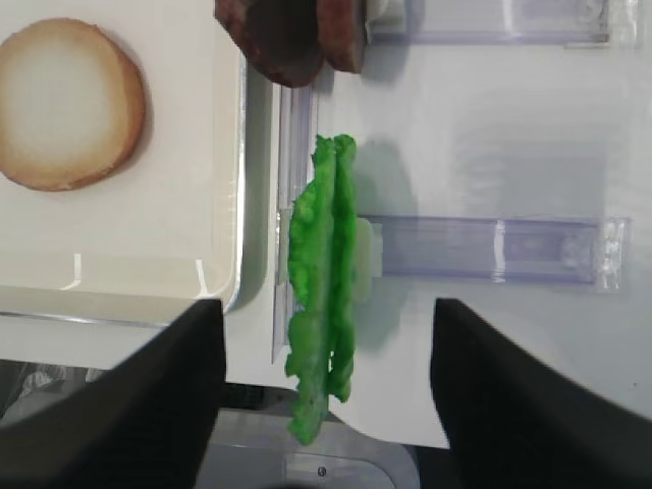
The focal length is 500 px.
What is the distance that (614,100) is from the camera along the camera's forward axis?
25.7cm

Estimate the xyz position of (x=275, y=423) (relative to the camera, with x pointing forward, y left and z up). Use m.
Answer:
(0.548, 0.059, -0.213)

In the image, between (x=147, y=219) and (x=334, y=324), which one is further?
(x=147, y=219)

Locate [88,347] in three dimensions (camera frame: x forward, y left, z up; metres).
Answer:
(0.309, 0.149, -0.073)

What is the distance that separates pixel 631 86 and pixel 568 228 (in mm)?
78

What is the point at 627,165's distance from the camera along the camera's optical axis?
0.847 ft

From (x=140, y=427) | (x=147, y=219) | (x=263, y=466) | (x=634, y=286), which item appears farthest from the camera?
(x=263, y=466)

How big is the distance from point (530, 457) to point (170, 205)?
0.852 ft

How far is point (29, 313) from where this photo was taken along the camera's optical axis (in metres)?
0.288

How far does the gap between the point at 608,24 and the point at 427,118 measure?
100 millimetres

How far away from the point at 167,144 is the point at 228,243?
0.069 metres

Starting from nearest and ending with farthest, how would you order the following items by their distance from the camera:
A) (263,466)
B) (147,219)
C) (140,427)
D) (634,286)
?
(140,427) → (634,286) → (147,219) → (263,466)

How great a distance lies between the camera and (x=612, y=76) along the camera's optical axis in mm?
256

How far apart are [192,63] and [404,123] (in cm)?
12.7

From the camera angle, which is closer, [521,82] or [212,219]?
[521,82]

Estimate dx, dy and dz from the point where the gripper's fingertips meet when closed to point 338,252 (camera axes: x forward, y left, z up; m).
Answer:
(0.055, -0.004, 0.017)

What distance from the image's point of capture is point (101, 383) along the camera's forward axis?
0.264ft

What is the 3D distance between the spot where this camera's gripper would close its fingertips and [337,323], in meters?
0.056

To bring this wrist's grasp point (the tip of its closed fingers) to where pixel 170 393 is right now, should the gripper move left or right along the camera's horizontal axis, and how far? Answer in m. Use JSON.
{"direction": "left", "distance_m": 0.027}

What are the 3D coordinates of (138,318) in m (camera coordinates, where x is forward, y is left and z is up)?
(0.280, 0.107, -0.050)

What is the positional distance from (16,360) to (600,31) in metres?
0.388

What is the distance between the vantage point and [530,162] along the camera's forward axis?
26.4 centimetres

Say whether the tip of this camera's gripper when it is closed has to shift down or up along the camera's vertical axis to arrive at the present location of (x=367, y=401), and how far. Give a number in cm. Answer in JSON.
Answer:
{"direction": "down", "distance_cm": 7.4}

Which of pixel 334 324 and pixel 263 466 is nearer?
pixel 334 324

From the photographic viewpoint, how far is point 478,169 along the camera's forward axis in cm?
26.8

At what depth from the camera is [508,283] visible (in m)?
0.270

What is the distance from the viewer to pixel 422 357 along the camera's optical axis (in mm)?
280
